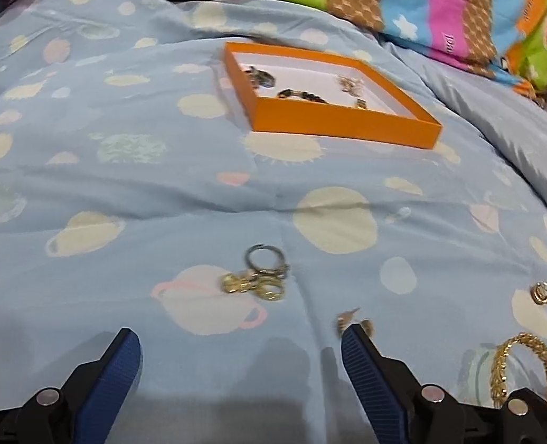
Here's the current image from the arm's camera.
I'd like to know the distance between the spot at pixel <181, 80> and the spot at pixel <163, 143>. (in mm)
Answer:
136 mm or so.
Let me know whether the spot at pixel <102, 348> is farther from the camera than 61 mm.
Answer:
yes
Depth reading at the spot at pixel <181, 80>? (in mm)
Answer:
The spot at pixel <181, 80> sits about 322 mm away.
